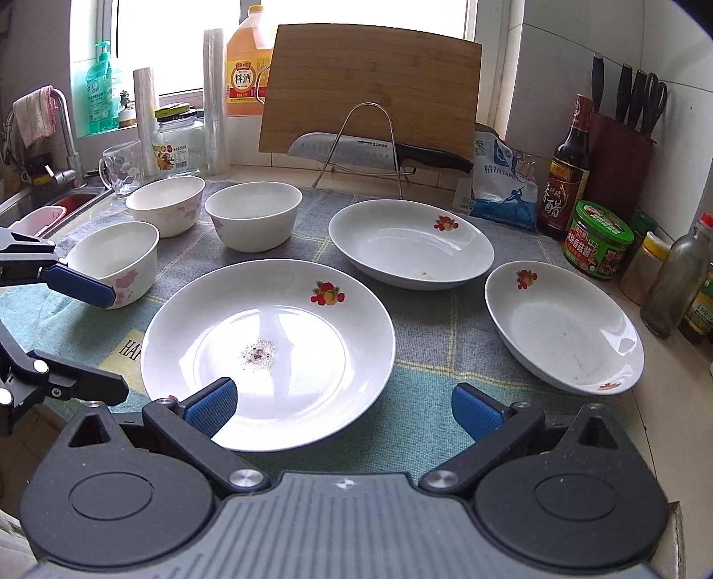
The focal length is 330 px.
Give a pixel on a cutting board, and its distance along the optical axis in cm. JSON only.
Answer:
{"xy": [374, 88], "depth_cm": 45.7}

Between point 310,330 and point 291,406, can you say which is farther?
point 310,330

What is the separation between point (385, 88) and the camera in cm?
45.5

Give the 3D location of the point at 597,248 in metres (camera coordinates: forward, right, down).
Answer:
(0.356, 0.350, -0.078)

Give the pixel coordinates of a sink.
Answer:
(53,205)

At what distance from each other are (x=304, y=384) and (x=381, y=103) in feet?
1.50

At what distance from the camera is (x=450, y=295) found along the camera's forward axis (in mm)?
324

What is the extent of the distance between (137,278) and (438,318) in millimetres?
281

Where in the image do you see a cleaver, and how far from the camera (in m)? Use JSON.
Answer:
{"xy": [374, 152], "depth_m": 0.489}

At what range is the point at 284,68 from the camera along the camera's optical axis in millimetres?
459

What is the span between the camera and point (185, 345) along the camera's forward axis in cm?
23.6

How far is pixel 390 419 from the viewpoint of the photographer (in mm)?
215

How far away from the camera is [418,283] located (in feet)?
0.94

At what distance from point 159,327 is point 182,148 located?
468 millimetres

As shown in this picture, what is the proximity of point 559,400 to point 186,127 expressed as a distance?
0.71 meters

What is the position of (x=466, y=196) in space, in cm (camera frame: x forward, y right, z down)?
(50.8, 20.4, -18.2)

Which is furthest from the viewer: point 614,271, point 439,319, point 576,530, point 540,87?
point 540,87

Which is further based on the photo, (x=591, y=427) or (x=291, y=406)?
(x=291, y=406)

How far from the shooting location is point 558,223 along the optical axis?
17.53 inches

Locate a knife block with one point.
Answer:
(621, 165)

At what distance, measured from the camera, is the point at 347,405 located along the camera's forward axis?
7.97 inches
